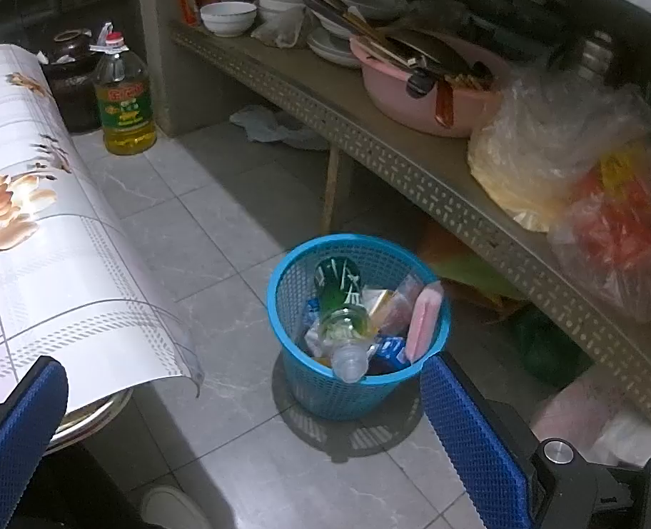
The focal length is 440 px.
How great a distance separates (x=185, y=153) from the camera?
3.755 ft

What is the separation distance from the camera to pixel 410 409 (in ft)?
2.353

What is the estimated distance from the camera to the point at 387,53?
62.2 centimetres

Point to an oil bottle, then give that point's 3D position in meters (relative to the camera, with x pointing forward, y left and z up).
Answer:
(125, 93), at (0.997, 0.509, 0.448)

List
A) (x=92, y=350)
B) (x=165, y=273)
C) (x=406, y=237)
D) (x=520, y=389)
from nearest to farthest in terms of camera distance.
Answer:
(x=92, y=350) < (x=520, y=389) < (x=165, y=273) < (x=406, y=237)

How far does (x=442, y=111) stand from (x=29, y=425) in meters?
0.473

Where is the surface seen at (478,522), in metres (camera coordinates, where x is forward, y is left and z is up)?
(0.587, -0.263, -0.409)

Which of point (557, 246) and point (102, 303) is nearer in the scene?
point (102, 303)

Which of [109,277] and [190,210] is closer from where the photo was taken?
[109,277]

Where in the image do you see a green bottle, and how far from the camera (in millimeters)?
(338, 297), 576 millimeters

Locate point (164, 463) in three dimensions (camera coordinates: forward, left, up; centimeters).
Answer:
(59.9, 23.7, -31.4)

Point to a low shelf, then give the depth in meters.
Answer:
(449,193), 0.535 meters

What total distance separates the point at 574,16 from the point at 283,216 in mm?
762

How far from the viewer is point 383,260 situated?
0.678m

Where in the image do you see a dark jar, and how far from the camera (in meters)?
(74, 76), 1.029 meters

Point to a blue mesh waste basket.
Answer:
[320, 393]

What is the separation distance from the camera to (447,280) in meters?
0.774

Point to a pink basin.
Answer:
(403, 103)

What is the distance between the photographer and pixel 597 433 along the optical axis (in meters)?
0.532

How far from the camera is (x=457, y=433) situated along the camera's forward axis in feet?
0.302

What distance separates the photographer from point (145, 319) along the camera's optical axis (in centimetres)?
24.3

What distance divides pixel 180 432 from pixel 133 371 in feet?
1.647

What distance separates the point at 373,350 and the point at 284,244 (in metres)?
0.441
